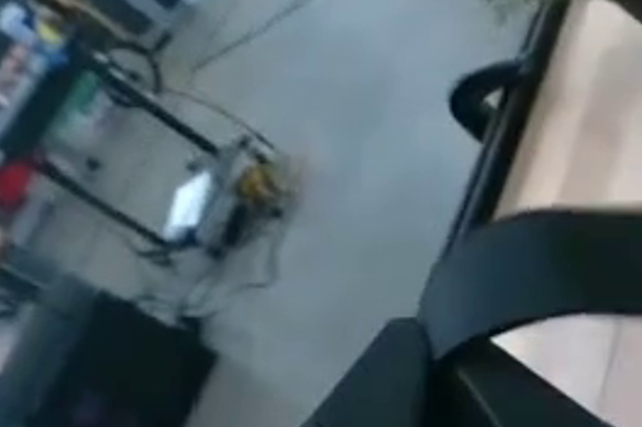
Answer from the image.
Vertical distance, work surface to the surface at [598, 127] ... 0.0 centimetres
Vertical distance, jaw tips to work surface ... 26.1 centimetres
